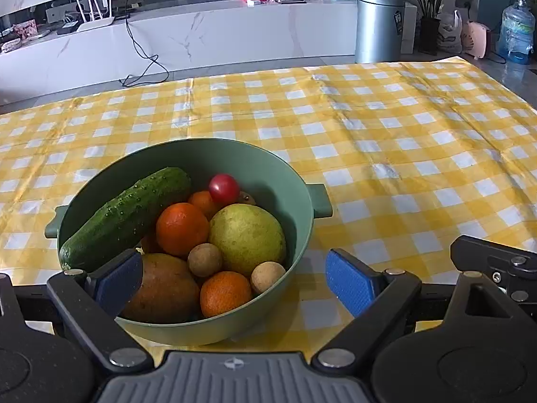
will need to grip the orange at <182, 226>, how wide is it 0.043 metres or so.
Need depth of the orange at <182, 226> from the camera. It's about 0.268 metres away.
What is the distance between the bowl at <278, 188> and the orange at <182, 226>, measured point to point? Roughly 0.093 metres.
Along the viewing direction, how far away is the bowl? That's 0.310 metres.
